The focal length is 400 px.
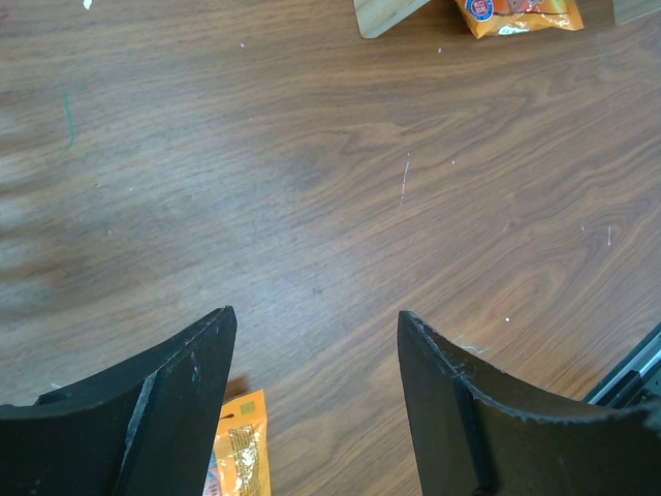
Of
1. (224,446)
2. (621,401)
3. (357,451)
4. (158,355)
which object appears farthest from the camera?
(621,401)

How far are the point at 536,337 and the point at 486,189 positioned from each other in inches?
7.09

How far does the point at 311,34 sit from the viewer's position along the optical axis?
0.953 ft

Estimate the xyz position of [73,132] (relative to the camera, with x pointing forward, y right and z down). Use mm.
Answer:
(223, -148, -66)

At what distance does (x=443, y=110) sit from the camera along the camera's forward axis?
357 mm

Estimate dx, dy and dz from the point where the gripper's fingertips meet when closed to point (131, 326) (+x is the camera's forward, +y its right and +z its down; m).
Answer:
(0.094, -0.117, 0.021)

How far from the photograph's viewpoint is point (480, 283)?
0.394 m

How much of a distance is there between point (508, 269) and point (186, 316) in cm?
31.5

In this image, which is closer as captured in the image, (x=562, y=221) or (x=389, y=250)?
(x=389, y=250)

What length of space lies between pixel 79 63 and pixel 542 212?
16.95 inches

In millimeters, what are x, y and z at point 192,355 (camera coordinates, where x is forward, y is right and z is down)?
(103, -37, 27)

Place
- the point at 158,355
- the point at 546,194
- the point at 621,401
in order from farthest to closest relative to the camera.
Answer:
the point at 621,401 → the point at 546,194 → the point at 158,355

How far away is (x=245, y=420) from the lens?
0.874ft

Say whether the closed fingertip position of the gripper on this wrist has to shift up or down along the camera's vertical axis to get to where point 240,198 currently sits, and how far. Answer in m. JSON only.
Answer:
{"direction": "up", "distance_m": 0.060}

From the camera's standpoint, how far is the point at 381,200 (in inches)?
12.97

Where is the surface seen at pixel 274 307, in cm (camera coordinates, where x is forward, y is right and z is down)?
(28.8, -4.5, 4.0)

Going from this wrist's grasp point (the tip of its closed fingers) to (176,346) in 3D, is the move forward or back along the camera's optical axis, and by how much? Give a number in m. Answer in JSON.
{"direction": "back", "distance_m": 0.046}

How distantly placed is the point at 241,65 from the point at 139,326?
0.180 metres

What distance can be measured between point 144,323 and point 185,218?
7.0 cm

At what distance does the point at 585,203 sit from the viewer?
47.7cm

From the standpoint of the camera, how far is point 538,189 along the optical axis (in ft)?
1.414

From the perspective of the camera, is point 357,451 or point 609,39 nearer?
point 357,451

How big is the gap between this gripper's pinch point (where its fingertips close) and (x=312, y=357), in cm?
16.7

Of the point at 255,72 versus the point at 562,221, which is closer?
the point at 255,72

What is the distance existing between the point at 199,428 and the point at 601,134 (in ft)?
1.827

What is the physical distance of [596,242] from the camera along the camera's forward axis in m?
0.495

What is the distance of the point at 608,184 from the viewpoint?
50.1 centimetres
